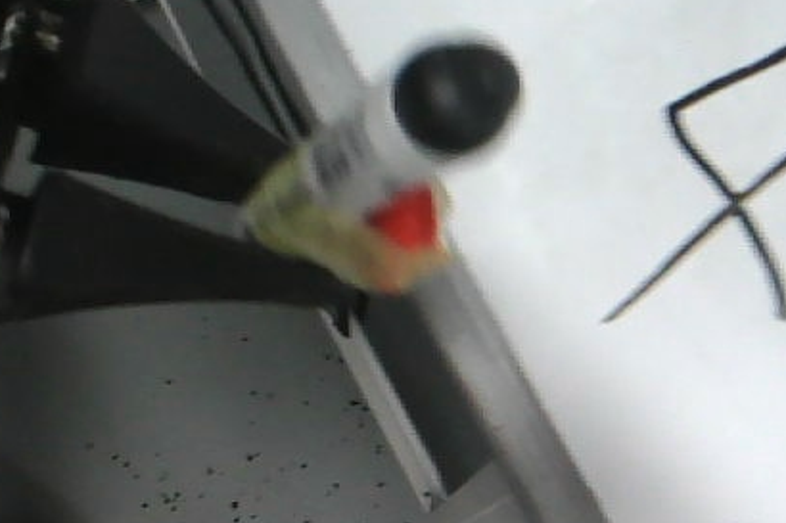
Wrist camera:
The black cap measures 1.5 centimetres across.
